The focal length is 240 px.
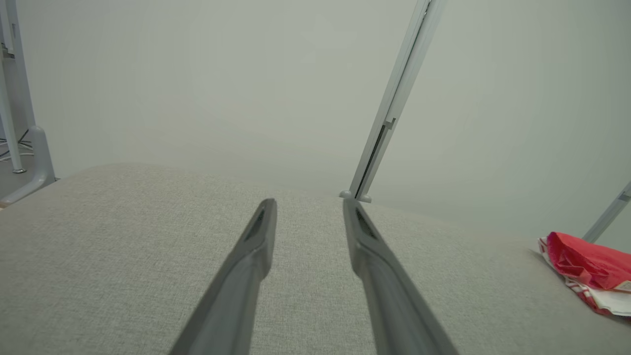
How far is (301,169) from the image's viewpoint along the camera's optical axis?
0.772 metres

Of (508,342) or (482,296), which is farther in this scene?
(482,296)

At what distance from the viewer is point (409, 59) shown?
0.652 m

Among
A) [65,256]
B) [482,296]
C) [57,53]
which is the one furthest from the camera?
[57,53]

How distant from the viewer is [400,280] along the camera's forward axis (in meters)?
0.070

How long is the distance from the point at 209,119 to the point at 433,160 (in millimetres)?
702

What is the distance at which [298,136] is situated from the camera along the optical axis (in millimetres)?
725

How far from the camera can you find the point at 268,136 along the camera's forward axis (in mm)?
720

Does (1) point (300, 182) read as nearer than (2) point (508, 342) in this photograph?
No

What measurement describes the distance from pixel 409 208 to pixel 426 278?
0.589 meters

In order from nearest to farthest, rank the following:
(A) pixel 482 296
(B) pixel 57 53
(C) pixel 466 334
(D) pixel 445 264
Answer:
(C) pixel 466 334
(A) pixel 482 296
(D) pixel 445 264
(B) pixel 57 53

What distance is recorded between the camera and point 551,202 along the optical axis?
876mm

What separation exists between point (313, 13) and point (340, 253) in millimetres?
596

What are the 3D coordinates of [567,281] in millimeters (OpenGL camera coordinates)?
(428, -157, -385)

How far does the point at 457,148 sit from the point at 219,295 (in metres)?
0.866

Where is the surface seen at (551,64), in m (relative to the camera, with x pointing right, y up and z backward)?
(0.689, 0.365, -0.663)

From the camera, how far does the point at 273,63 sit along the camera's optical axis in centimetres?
63.4

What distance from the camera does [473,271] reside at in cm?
34.5

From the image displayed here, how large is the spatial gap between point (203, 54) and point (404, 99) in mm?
561

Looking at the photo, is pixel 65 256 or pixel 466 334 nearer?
pixel 65 256

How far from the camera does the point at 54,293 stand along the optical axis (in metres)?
0.179

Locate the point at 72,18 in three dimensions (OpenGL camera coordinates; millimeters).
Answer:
(-604, 425, -551)

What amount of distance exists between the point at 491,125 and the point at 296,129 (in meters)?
0.606
